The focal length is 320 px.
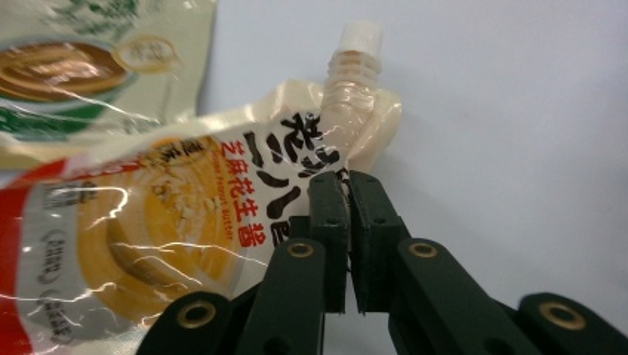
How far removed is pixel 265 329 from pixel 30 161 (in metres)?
0.146

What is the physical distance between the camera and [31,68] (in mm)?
142

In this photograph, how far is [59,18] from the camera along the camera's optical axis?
17.0cm

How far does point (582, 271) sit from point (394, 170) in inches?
3.21

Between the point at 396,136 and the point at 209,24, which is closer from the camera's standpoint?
the point at 396,136

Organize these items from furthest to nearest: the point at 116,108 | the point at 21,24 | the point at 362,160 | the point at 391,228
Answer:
the point at 21,24, the point at 116,108, the point at 362,160, the point at 391,228

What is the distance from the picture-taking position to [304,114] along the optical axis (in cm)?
12.3

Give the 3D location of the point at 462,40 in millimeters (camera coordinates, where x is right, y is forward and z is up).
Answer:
(85, 181, 78)

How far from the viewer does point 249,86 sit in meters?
0.163

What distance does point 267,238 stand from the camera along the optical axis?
0.094 meters

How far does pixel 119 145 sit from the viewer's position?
0.405ft

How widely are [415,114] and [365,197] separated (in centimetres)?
8.6

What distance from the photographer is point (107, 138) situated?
136mm

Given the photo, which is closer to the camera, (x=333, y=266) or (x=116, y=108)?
(x=333, y=266)

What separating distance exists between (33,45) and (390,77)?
17.2 cm

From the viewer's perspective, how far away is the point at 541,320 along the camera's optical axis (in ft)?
0.175

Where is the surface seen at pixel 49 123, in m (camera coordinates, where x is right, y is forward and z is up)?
(-0.112, 0.135, 0.023)

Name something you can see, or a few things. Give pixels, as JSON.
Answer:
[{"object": "white screw cap", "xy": [359, 37]}, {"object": "spout pouch", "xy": [171, 222]}]
